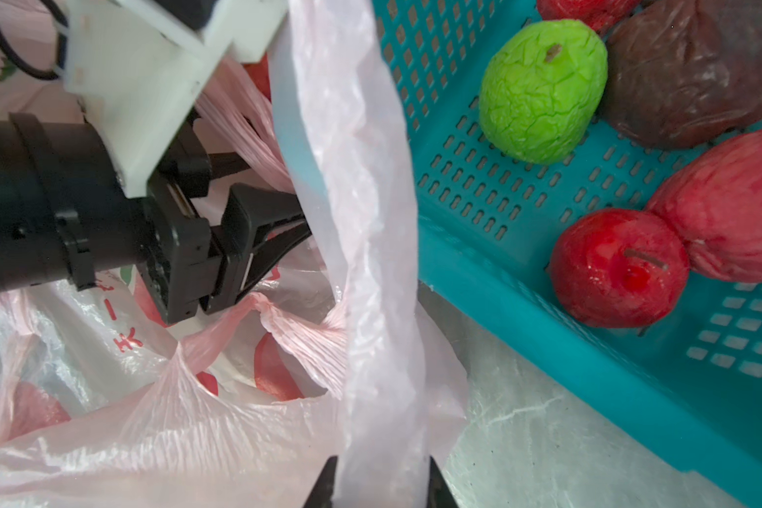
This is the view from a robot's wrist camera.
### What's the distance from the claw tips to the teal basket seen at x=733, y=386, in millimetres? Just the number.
182

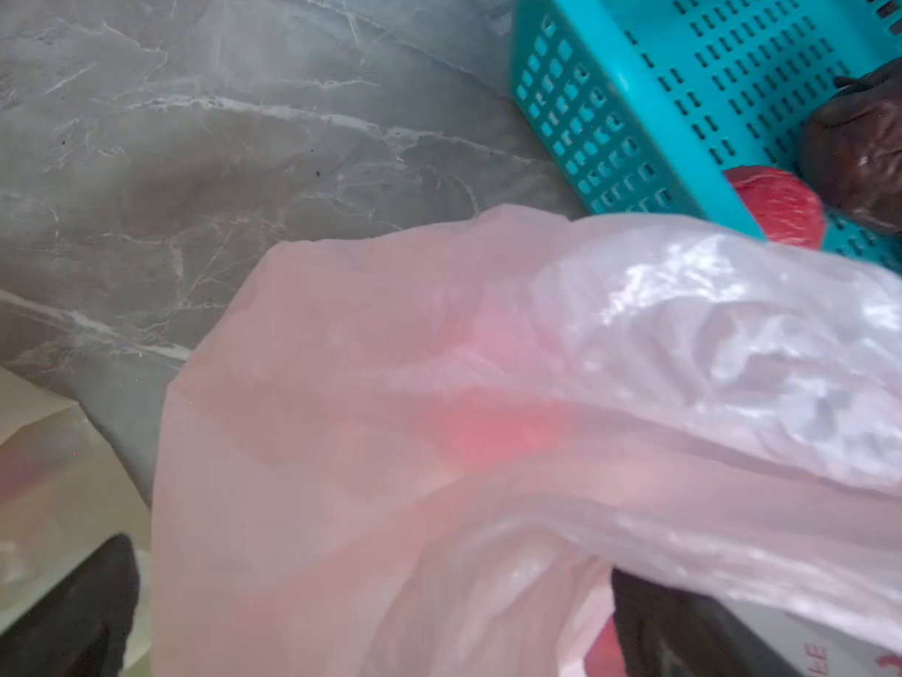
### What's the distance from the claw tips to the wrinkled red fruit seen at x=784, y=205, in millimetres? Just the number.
221

